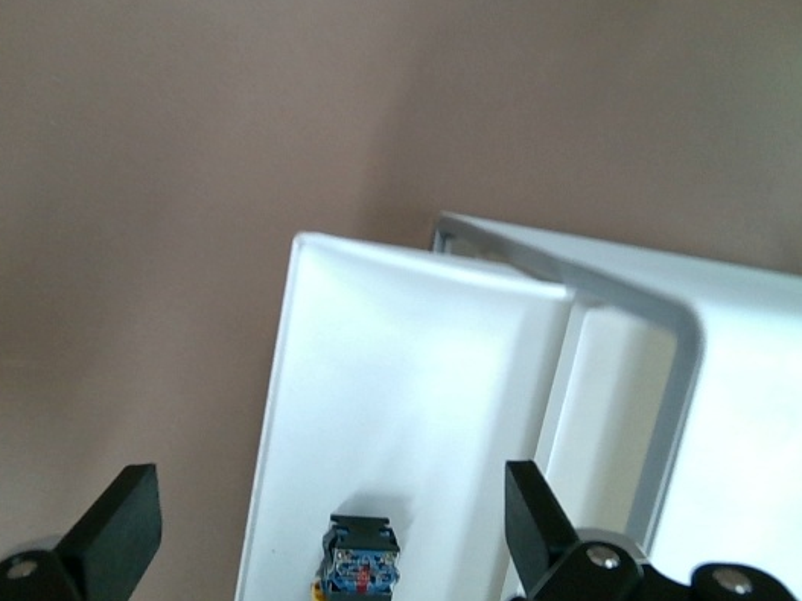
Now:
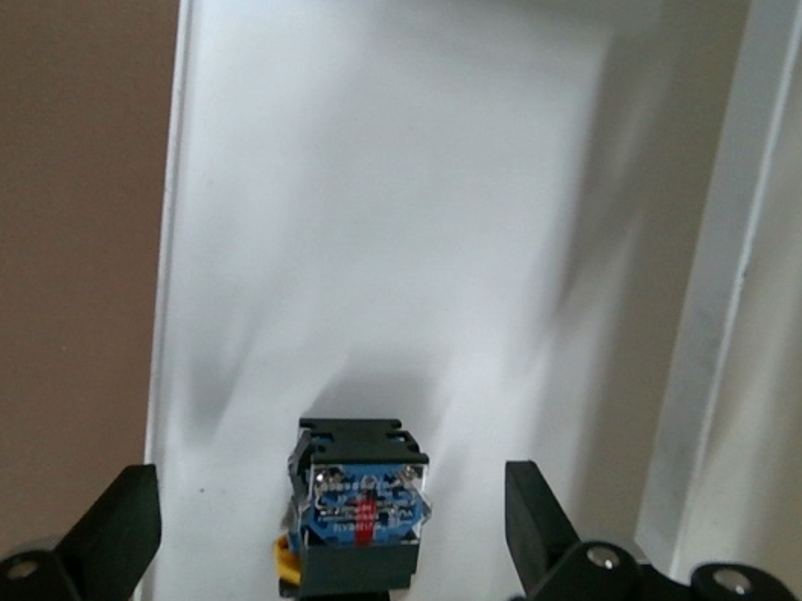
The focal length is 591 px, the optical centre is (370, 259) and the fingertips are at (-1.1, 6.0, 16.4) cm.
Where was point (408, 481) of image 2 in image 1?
[388, 560]
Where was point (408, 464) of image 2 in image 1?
[388, 551]
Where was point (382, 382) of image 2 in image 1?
[381, 497]
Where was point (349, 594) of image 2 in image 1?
out of view
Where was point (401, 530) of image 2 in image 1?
[382, 586]
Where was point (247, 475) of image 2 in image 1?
[299, 544]
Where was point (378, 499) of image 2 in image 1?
[370, 569]
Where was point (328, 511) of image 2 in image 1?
[343, 573]
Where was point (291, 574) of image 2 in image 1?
out of view
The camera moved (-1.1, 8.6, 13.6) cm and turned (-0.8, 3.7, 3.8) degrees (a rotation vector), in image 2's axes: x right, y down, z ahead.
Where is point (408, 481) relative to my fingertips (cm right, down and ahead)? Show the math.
Match in image 1: (388, 560)
Lens distortion: small
With the camera's turn undone = (388, 560) rotated by (0.8, -3.7, -3.8) degrees = (369, 549)
Disparity in y = 549 - 481 = 68 px
Pixels from centre = 549 - 259 = 290 px
Depth = (focal length * move down - pixels from centre * move ahead) / disparity = (591 * 8.6 - 290 * 13.6) / 68 = (5082.6 - 3944) / 68 = 1138.6 / 68 = 16.7 cm
Right of the camera = (x - centre x) * depth / focal length = (408 - 370) * 16.7 / 591 = 1.1 cm
Down from the camera = (y - centre y) * depth / focal length = (481 - 259) * 16.7 / 591 = 6.3 cm
Offset = (right, down, depth) - fingertips = (1.1, 6.3, 16.7) - (-1.1, 6.0, 16.4) = (2.2, 0.3, 0.3) cm
Is that point where the fingertips would close? maybe
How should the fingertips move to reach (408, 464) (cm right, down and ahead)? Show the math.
Match in image 1: (388, 551)
Lens distortion: small
With the camera's turn undone = (388, 551) rotated by (0.8, -3.7, -3.8) degrees = (369, 540)
Disparity in y = 540 - 464 = 76 px
Pixels from centre = 540 - 259 = 281 px
Depth = (focal length * move down - pixels from centre * move ahead) / disparity = (591 * 8.6 - 281 * 13.6) / 76 = (5082.6 - 3821.6) / 76 = 1261 / 76 = 16.6 cm
Right of the camera = (x - centre x) * depth / focal length = (408 - 370) * 16.6 / 591 = 1.1 cm
Down from the camera = (y - centre y) * depth / focal length = (464 - 259) * 16.6 / 591 = 5.8 cm
Offset = (right, down, depth) - fingertips = (1.1, 5.8, 16.6) - (-1.1, 6.0, 16.4) = (2.2, -0.2, 0.2) cm
Is that point where the fingertips would close? maybe
